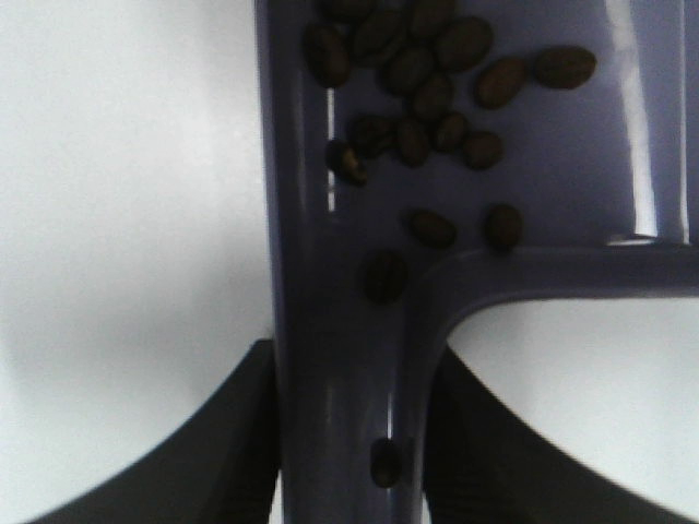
| viewer distance to the surface at (x=567, y=266) | 12 cm |
| the surface at (x=45, y=394) compared to the surface at (x=459, y=419), nearer | The surface at (x=459, y=419) |
| the surface at (x=383, y=337) range from camera | 12 cm |
| camera depth of the surface at (x=581, y=474) | 7 cm |
| depth at the surface at (x=245, y=127) | 11 cm |
